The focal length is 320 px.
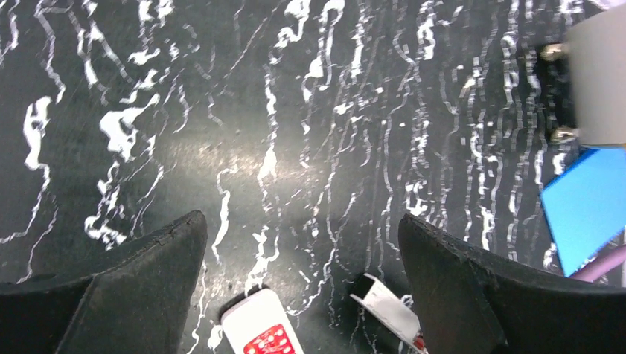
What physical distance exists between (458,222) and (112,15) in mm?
426

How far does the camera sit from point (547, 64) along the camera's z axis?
502 mm

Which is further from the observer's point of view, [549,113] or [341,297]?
[549,113]

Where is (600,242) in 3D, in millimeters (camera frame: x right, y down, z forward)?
(494, 112, 555)

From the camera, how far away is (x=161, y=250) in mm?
102

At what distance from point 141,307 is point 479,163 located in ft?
1.45

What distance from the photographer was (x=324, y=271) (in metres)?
0.33

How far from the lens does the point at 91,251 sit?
0.791 ft

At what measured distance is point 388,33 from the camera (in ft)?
1.20

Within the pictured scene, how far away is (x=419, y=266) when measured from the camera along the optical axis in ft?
0.40

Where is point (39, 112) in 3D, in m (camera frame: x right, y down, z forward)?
(-0.198, -0.047, 0.227)

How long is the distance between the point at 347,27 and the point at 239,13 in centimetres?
11.6

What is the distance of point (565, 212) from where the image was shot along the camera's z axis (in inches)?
20.36

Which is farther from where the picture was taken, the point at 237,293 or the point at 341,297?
the point at 341,297

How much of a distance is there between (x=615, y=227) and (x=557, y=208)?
0.518ft

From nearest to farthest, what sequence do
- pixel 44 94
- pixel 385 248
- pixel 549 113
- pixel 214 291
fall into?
pixel 44 94, pixel 214 291, pixel 385 248, pixel 549 113

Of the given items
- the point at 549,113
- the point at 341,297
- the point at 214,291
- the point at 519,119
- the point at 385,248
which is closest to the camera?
the point at 214,291

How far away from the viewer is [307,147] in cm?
32.2

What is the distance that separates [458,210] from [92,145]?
0.40m

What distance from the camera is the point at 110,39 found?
24.7 cm

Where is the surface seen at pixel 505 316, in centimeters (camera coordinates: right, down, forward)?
(4.2, 3.1, 7.1)

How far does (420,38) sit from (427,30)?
1.6 centimetres

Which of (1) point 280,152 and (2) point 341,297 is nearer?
(1) point 280,152
